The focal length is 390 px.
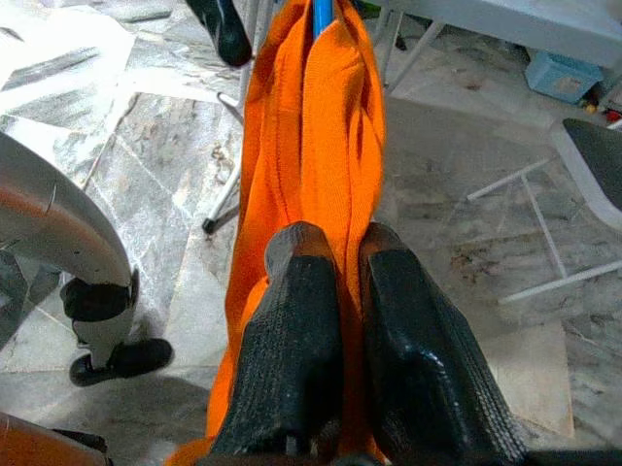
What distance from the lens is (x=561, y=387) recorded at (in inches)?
39.59

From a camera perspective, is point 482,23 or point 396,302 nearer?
point 396,302

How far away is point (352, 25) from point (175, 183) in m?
1.09

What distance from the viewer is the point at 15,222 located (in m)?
0.37

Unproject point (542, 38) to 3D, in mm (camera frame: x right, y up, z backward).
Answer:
(351, 289, -590)

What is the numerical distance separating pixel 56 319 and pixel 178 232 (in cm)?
33.4

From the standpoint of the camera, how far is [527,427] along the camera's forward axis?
928mm

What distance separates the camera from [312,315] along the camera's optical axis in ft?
0.20

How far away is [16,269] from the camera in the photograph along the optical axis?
3.002 feet

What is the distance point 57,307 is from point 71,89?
30.55 inches

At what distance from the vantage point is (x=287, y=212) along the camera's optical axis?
0.13 meters

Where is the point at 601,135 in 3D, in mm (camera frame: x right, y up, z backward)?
(764, 249, -1027)

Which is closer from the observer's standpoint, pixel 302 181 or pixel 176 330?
pixel 302 181

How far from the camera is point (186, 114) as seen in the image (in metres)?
1.32

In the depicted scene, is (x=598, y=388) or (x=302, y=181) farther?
(x=598, y=388)

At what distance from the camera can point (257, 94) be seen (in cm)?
19.1

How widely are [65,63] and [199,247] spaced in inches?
35.02
